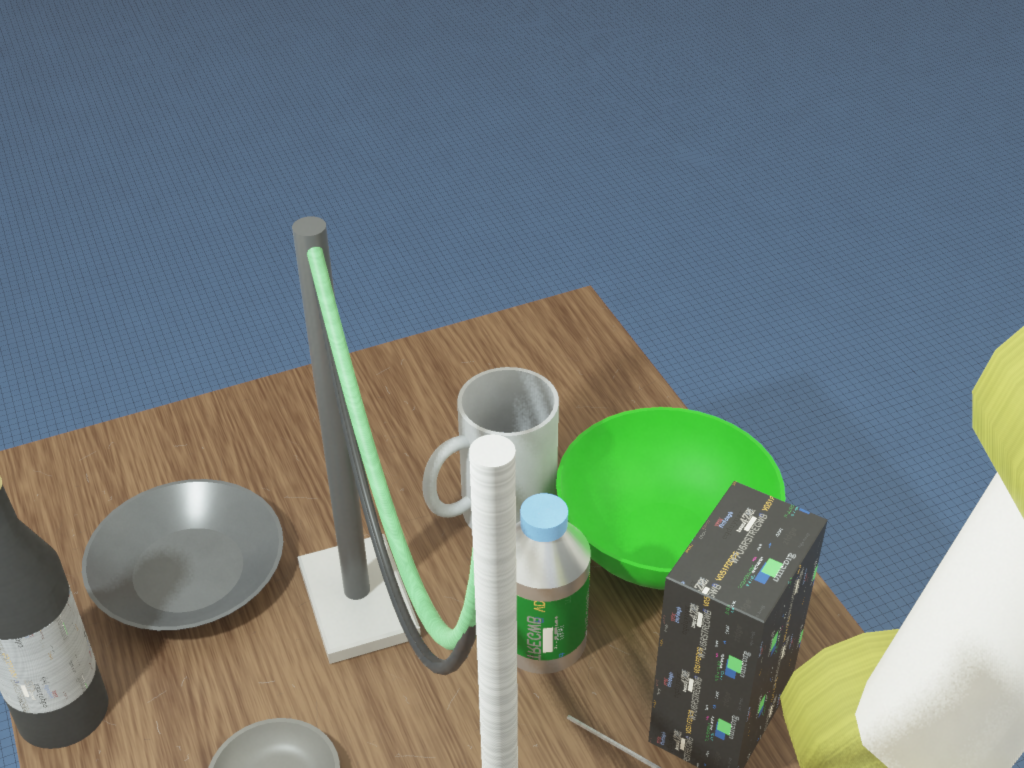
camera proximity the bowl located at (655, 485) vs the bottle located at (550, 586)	The bottle
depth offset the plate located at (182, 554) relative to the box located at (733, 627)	23.5 centimeters
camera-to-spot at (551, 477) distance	98.2 centimeters
